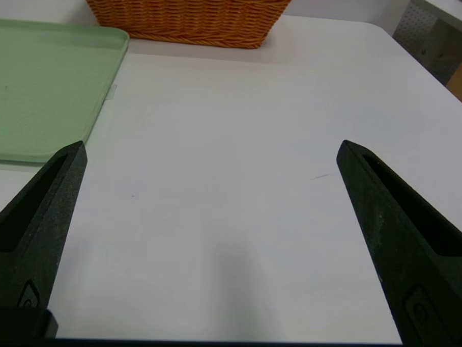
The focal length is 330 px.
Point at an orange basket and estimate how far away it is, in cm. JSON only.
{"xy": [205, 12], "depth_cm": 41.2}
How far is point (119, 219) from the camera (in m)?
0.226
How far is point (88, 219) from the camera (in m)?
0.224
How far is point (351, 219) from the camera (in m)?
0.241
